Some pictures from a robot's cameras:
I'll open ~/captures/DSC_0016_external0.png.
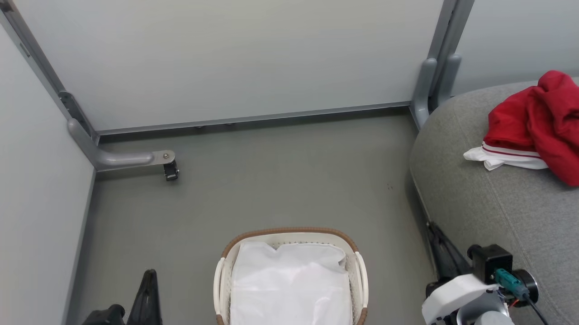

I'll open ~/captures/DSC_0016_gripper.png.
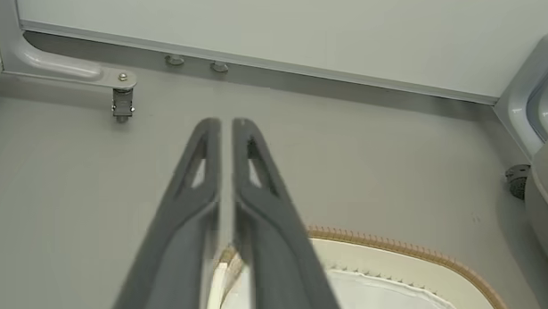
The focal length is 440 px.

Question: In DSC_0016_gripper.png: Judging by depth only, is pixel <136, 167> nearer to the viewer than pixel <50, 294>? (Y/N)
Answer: N

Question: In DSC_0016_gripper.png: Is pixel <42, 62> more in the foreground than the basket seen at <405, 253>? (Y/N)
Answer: N

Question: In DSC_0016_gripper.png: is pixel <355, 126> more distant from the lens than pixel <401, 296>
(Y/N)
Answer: Y

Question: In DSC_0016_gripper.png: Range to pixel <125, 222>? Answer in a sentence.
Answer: From the lens, pixel <125, 222> is about 23.0 in away.

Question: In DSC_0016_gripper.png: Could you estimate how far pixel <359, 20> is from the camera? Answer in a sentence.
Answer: From where the picture was taken, pixel <359, 20> is about 30.0 in away.

